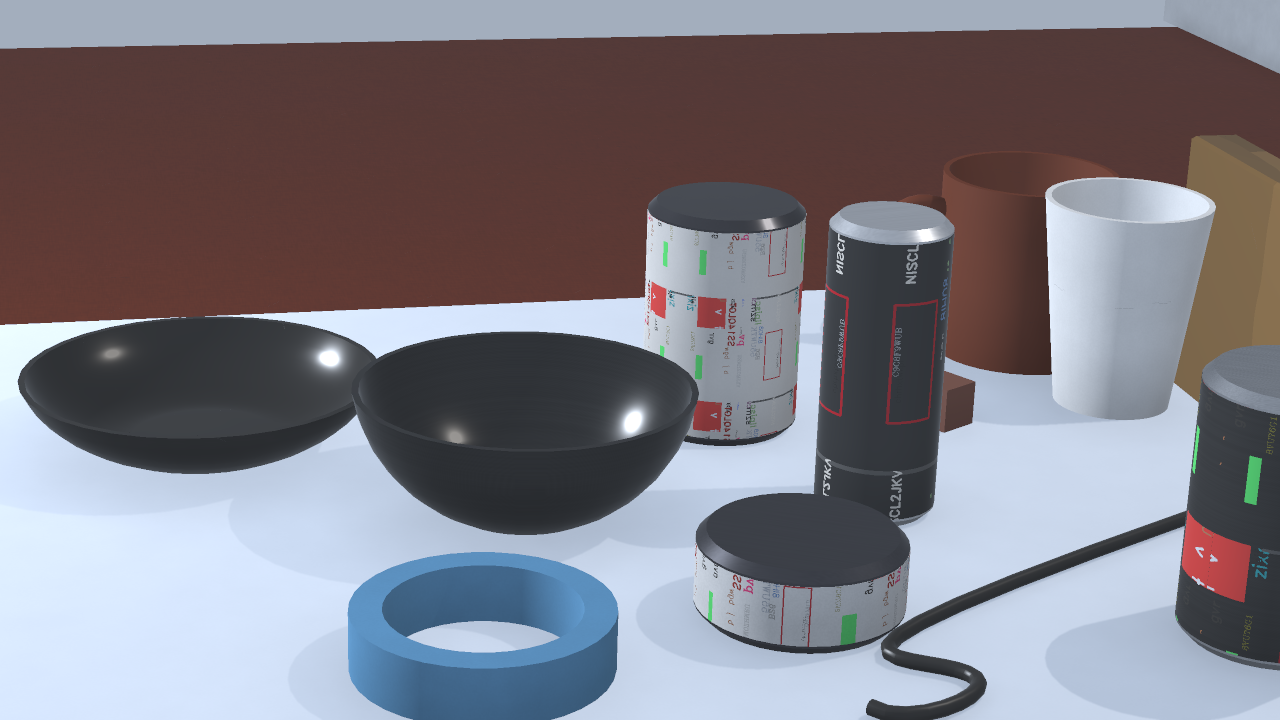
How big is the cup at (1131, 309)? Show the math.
Actual size ≈ 12.4 cm
Edges: (1131, 178), (1131, 419)
Apparent size = 419 - 178 = 241 px
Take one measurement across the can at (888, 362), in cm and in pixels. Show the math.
Actual size ≈ 5.2 cm
Edges: (821, 358), (943, 366)
Apparent size = √((943 - 821)² + (366 - 358)²) = 122 px
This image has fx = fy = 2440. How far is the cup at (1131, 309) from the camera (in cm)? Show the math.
Depth = focal length × actual size / apparent size = 2440 × 12.4 / 241 = 125.5 cm
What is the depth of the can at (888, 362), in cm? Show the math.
Depth = focal length × actual size / apparent size = 2440 × 5.2 / 122 = 104.0 cm
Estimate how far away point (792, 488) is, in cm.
109.7
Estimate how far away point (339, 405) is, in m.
1.139
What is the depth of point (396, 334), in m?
1.281
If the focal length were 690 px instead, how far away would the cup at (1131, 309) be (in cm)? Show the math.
Depth = focal length × actual size / apparent size = 690 × 12.4 / 241 = 35.5 cm
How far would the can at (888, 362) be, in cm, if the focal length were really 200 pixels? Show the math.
Depth = focal length × actual size / apparent size = 200 × 5.2 / 122 = 8.5 cm
